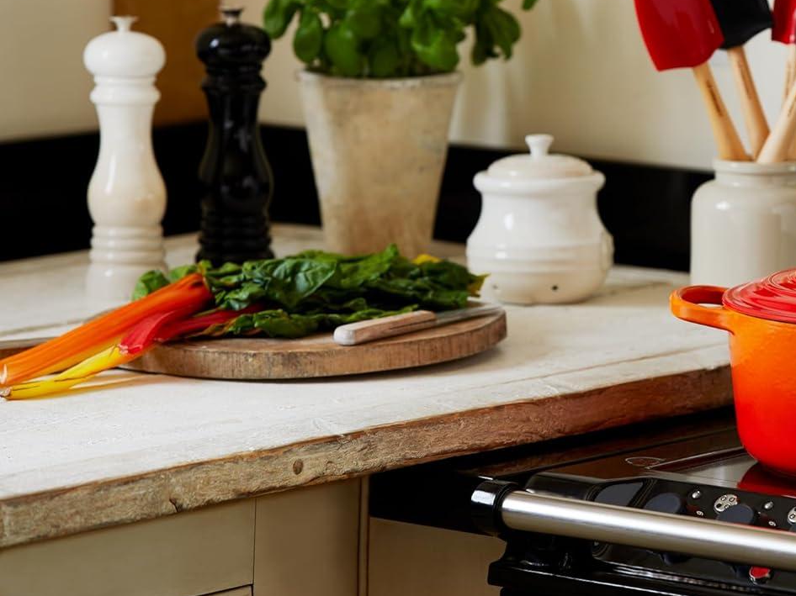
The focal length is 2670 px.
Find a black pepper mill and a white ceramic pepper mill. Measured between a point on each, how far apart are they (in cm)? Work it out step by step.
Black pepper mill: at (232, 144), depth ≈ 211.7 cm
White ceramic pepper mill: at (124, 162), depth ≈ 210.4 cm
Gap across the image ≈ 8.5 cm
Depth gap = 211.7 − 210.4 = 1.3 cm
Straight-line distance = √(gap across the image² + depth gap²) = √(8.5² + 1.3²) = 8.6 cm
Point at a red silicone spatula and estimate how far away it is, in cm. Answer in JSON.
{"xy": [792, 3], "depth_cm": 210.1}
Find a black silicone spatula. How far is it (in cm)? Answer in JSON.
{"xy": [734, 11], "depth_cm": 208.1}
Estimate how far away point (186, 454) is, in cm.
168.3
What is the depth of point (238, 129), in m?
2.120
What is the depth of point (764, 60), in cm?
222.8
